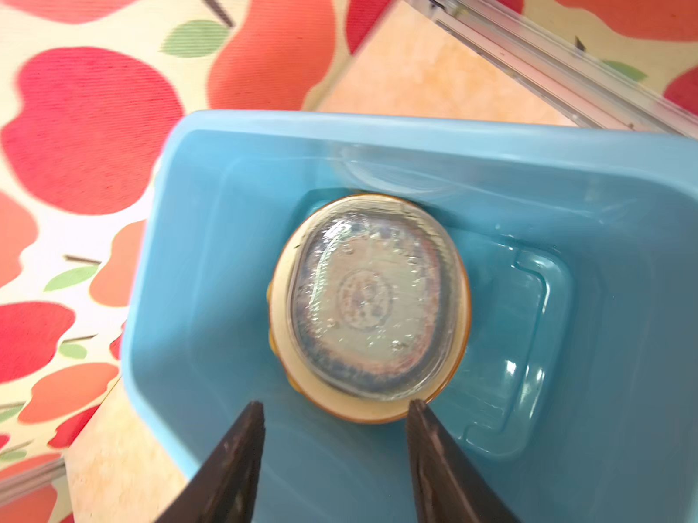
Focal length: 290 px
Out of pixel (x=453, y=335) and pixel (x=63, y=292), which one is the farther away?
A. pixel (x=63, y=292)
B. pixel (x=453, y=335)
A. pixel (x=63, y=292)
What's the depth of pixel (x=450, y=242) in this frame?
A. 1.854 m
B. 0.927 m
C. 0.232 m
D. 0.464 m
C. 0.232 m
Less than 0.2 m between the lens and pixel (x=315, y=188)?
A. No
B. Yes
A. No
How far away does pixel (x=10, y=17) sit from the point where this was shot?
A. 0.035 m
B. 0.112 m
C. 0.062 m
D. 0.201 m
D. 0.201 m
If I'm looking through this camera, how far away is pixel (x=428, y=321)?
A. 0.439 m
B. 0.244 m
B. 0.244 m
Estimate how far from the lens pixel (x=503, y=373) is.
A. 0.478 m
B. 0.830 m
C. 0.275 m
C. 0.275 m
